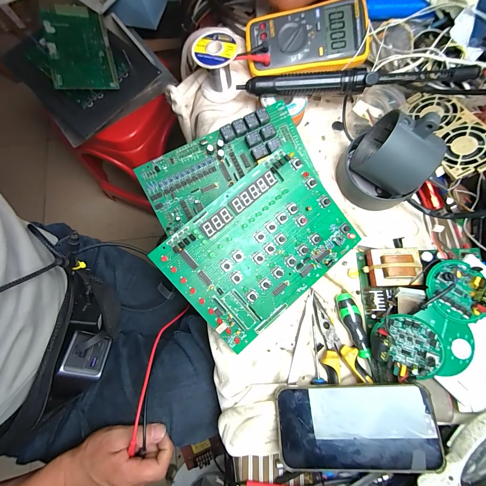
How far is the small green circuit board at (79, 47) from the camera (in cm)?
54.3
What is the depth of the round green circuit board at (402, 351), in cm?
28.3
